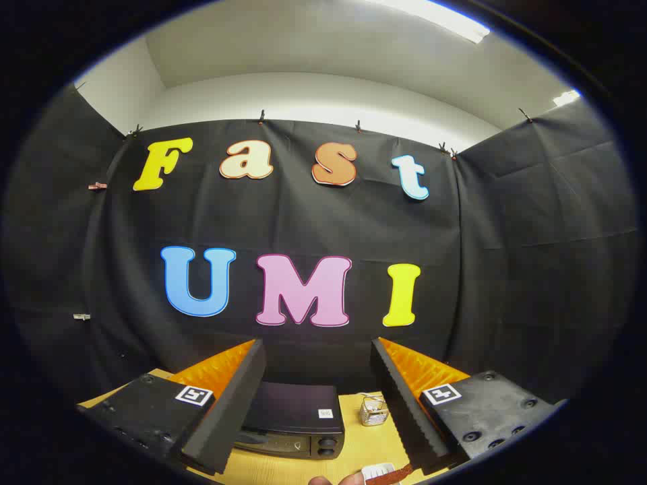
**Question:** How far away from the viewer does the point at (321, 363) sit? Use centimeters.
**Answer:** 74.1

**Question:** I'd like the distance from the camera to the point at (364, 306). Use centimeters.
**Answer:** 81.9

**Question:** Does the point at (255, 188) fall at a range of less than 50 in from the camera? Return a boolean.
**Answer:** True

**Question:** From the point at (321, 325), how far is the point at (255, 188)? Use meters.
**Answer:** 0.680

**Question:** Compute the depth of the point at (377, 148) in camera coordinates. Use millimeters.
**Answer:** 1013

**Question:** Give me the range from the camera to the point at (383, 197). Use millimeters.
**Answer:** 943

